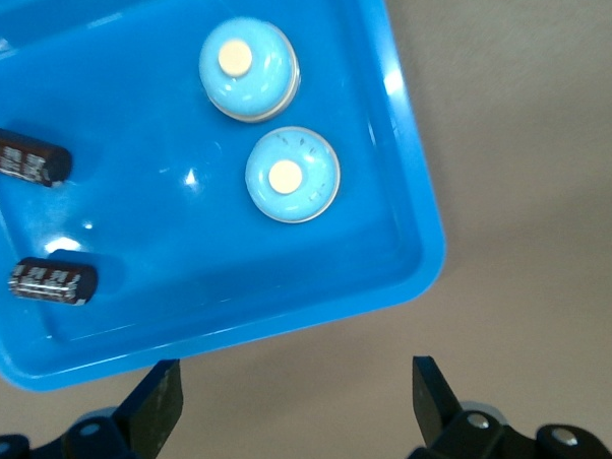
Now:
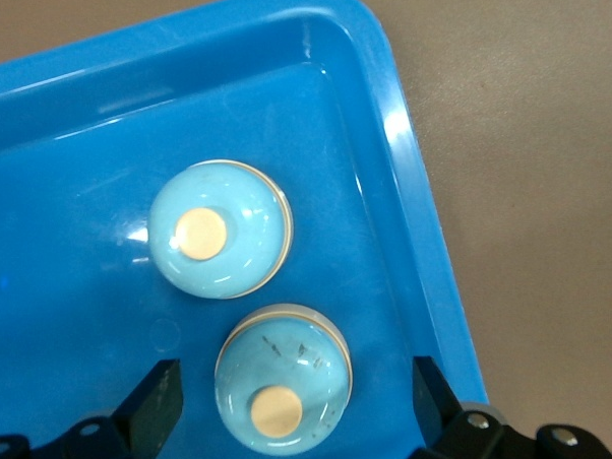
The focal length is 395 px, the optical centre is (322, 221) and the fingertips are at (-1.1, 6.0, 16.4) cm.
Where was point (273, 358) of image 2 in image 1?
[283, 145]
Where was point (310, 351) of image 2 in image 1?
[308, 143]
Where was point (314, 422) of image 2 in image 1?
[310, 189]
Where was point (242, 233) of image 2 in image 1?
[262, 64]
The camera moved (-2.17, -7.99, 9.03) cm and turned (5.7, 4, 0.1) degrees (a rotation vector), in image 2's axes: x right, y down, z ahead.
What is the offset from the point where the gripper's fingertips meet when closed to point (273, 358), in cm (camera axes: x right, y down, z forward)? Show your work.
Same point in image 1: (283, 145)
Lens distortion: small
Without the rotation = (283, 145) rotated by (-5.7, -4, -0.1) degrees = (256, 185)
Shift in y = 185 - 358 = -173 px
Pixels from centre = 185 - 221 = -36 px
Depth = (focal length * move down - pixels from centre * move ahead) / shift = (395 * (-7.99) - (-36) * 9.03) / (-173) = (-3156.05 - (-325.08)) / (-173) = -2830.97 / (-173) = 16.4 cm
Right of the camera = (x - centre x) * depth / focal length = (273 - 322) * 16.4 / 395 = -2.0 cm
Down from the camera = (y - centre y) * depth / focal length = (358 - 221) * 16.4 / 395 = 5.7 cm
From the fingertips = (right, down, depth) - fingertips = (-2.0, 5.7, 16.4) - (-1.1, 6.0, 16.4) = (-0.9, -0.3, 0.0) cm
Between the fingers? yes
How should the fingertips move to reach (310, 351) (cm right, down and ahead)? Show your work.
Same point in image 1: (308, 143)
Lens distortion: small
Without the rotation = (308, 143) rotated by (-5.7, -4, -0.1) degrees = (281, 183)
Shift in y = 183 - 351 = -168 px
Pixels from centre = 183 - 221 = -38 px
Depth = (focal length * move down - pixels from centre * move ahead) / shift = (395 * (-7.99) - (-38) * 9.03) / (-168) = (-3156.05 - (-343.14)) / (-168) = -2812.91 / (-168) = 16.7 cm
Right of the camera = (x - centre x) * depth / focal length = (310 - 322) * 16.7 / 395 = -0.5 cm
Down from the camera = (y - centre y) * depth / focal length = (351 - 221) * 16.7 / 395 = 5.5 cm
From the fingertips = (right, down, depth) - fingertips = (-0.5, 5.5, 16.7) - (-1.1, 6.0, 16.4) = (0.6, -0.5, 0.3) cm
Between the fingers? yes
